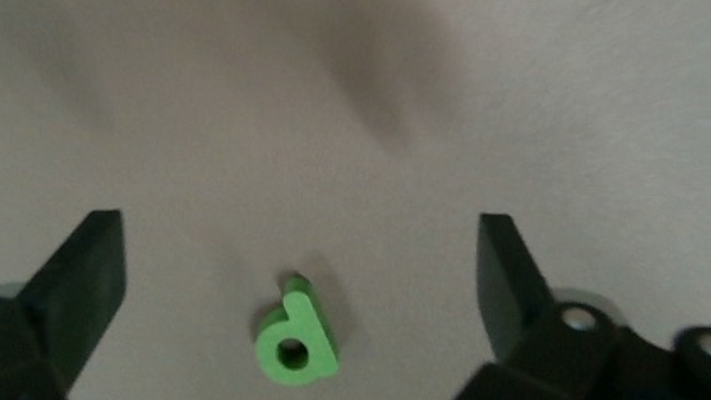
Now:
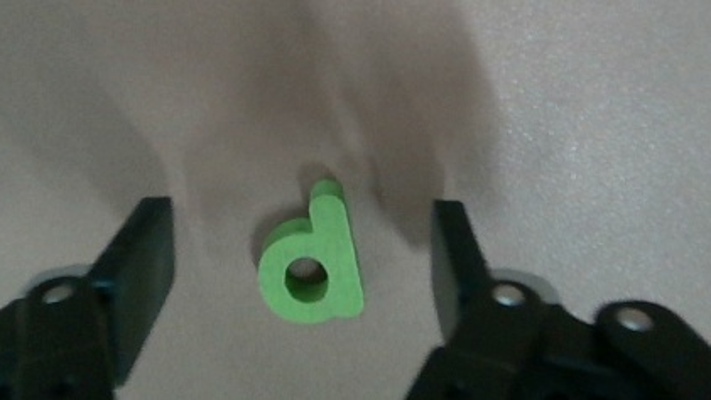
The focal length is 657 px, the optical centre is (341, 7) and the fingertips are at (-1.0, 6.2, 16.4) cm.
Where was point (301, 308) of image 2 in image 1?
[292, 374]
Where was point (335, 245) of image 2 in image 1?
[308, 327]
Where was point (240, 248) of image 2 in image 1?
[241, 338]
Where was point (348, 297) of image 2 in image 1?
[326, 362]
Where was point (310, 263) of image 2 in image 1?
[293, 341]
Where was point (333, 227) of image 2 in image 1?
[303, 314]
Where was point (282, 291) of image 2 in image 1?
[276, 364]
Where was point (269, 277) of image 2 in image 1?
[264, 356]
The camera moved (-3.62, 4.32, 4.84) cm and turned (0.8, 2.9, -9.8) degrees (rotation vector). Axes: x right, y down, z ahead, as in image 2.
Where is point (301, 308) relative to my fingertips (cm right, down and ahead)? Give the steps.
Same point in image 1: (292, 374)
Lens distortion: small
Corrected for the turn = (292, 374) rotated by (-0.8, -2.9, 9.8) degrees = (194, 372)
Shift in x = 194 - 301 = -107 px
Pixels from centre = 194 - 341 = -147 px
Depth = (focal length × move right - pixels from centre × move ahead) / shift = (657 × (-3.62) - (-147) × 4.84) / (-107) = (-2378.34 - (-711.48)) / (-107) = -1666.86 / (-107) = 15.6 cm
Right of the camera = (x - centre x) × depth / focal length = (301 - 341) × 15.6 / 657 = -0.9 cm
Down from the camera = (y - centre y) × depth / focal length = (308 - 7) × 15.6 / 657 = 7.1 cm
Offset = (right, down, depth) - fingertips = (-0.9, 7.1, 15.6) - (-1.0, 6.2, 16.4) = (0.1, 0.9, -0.8) cm
Would the fingertips close on that exact spot? yes
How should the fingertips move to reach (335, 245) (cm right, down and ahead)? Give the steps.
Same point in image 1: (308, 327)
Lens distortion: small
Corrected for the turn = (308, 327) rotated by (-0.8, -2.9, 9.8) degrees = (219, 327)
Shift in x = 219 - 335 = -116 px
Pixels from centre = 219 - 341 = -122 px
Depth = (focal length × move right - pixels from centre × move ahead) / shift = (657 × (-3.62) - (-122) × 4.84) / (-116) = (-2378.34 - (-590.48)) / (-116) = -1787.86 / (-116) = 15.4 cm
Right of the camera = (x - centre x) × depth / focal length = (335 - 341) × 15.4 / 657 = -0.1 cm
Down from the camera = (y - centre y) × depth / focal length = (245 - 7) × 15.4 / 657 = 5.6 cm
Offset = (right, down, depth) - fingertips = (-0.1, 5.6, 15.4) - (-1.0, 6.2, 16.4) = (0.9, -0.6, -1.0) cm
Would the fingertips close on that exact spot? yes
